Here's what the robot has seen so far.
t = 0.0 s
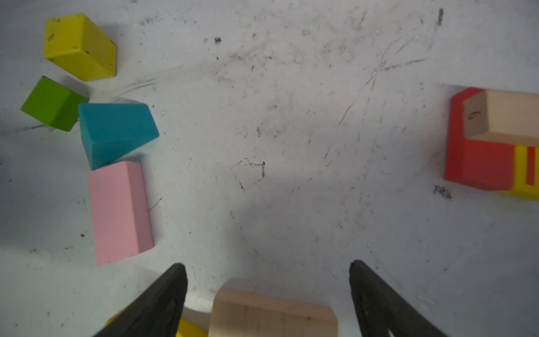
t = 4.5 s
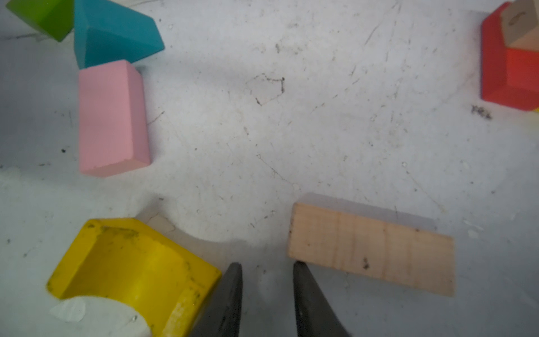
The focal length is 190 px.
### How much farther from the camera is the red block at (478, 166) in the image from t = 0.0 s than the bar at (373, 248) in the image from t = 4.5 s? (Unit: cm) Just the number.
3.1

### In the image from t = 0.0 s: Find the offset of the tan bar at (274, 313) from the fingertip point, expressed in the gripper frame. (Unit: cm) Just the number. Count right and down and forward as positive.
[0.6, 3.9, 0.2]

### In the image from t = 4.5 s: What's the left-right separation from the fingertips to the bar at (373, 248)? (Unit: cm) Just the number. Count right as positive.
5.1

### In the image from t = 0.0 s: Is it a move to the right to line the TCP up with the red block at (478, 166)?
yes

